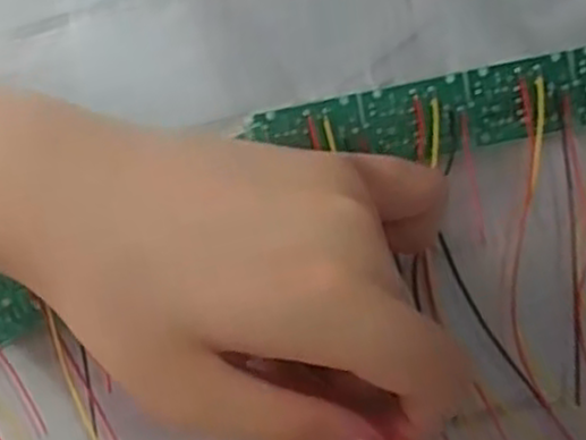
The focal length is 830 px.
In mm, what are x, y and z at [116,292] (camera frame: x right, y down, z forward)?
(-45, 18, 207)

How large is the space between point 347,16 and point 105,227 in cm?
14.0

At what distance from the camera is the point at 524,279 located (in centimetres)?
26.3

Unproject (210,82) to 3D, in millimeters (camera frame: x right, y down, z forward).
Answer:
(-30, -49, 304)

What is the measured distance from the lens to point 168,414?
0.214 metres

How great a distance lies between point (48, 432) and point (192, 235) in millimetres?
92

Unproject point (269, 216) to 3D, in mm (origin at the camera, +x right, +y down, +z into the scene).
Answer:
(-6, -1, 199)

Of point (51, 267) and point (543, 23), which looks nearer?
point (51, 267)

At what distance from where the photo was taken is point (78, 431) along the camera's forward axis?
247 millimetres

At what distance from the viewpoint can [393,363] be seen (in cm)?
20.6

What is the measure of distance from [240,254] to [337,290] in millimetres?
25

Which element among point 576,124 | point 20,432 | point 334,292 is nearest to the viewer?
point 334,292

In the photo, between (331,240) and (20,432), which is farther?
(20,432)

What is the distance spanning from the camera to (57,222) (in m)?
0.207

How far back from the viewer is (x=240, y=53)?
1.001ft

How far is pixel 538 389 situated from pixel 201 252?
0.118 metres

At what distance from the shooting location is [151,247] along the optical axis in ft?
0.665

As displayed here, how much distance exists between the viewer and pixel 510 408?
0.249 m

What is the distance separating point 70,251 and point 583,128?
0.565ft

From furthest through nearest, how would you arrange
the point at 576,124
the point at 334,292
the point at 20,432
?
the point at 576,124, the point at 20,432, the point at 334,292

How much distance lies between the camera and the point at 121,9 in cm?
30.8

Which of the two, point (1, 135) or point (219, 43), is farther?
point (219, 43)

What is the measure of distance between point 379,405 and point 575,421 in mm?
61
